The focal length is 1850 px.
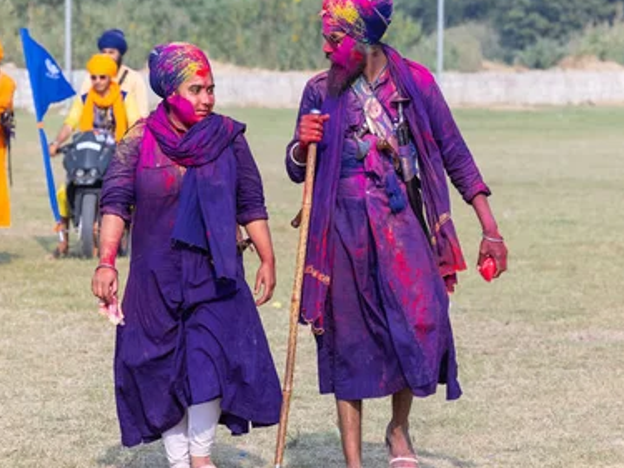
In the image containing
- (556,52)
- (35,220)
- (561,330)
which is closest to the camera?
(561,330)

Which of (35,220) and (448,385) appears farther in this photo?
(35,220)

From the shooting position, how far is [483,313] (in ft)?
37.2

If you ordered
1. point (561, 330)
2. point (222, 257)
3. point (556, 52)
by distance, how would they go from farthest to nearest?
point (556, 52) → point (561, 330) → point (222, 257)

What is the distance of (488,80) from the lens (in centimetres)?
5078

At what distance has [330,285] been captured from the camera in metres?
6.45

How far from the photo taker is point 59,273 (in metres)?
13.1

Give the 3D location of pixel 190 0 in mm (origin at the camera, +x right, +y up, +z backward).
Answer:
(-4717, 9047, -71735)

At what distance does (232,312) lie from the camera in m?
6.48

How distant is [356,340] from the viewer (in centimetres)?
643

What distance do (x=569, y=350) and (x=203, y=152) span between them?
4.01 metres

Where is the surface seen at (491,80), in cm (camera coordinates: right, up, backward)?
(495, 422, -5078)

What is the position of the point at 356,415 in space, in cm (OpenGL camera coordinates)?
(16, -64, -653)

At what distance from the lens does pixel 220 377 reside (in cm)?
642

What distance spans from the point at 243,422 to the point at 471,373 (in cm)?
287

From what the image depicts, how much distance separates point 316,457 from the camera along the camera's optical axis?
7.25 metres

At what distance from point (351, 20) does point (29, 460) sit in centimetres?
216

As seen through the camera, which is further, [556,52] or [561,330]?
[556,52]

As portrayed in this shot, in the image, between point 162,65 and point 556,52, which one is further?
point 556,52

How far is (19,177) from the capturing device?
902 inches

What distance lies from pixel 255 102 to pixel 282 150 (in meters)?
17.0

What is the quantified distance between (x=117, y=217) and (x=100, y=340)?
373cm

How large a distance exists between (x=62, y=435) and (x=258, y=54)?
51.7m
